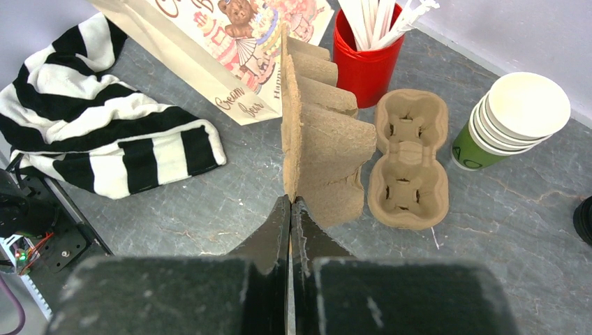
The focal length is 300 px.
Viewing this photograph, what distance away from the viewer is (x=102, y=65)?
2.050ft

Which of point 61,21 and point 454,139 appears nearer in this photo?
point 454,139

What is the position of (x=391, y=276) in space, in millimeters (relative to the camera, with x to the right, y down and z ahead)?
(11, 12, 33)

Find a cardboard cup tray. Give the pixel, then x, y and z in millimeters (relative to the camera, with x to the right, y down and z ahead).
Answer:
[321,139], at (12, -13, 134)

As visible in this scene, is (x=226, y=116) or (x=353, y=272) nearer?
(x=353, y=272)

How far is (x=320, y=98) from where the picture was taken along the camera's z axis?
15.7 centimetres

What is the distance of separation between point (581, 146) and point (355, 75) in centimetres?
39.6

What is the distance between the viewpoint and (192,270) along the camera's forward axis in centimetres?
3.3

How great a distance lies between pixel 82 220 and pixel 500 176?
2.362 feet

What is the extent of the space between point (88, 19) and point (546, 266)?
953 mm

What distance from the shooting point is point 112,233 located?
518 mm

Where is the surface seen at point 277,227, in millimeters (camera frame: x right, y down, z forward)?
(-6, 20, 100)

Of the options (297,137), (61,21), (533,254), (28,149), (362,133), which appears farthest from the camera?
(61,21)

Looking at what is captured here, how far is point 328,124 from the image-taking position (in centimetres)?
13.7

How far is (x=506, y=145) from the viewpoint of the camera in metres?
0.378

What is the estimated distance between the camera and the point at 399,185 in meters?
0.468

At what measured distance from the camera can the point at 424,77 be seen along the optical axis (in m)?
0.567

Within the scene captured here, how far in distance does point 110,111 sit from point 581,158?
2.678ft
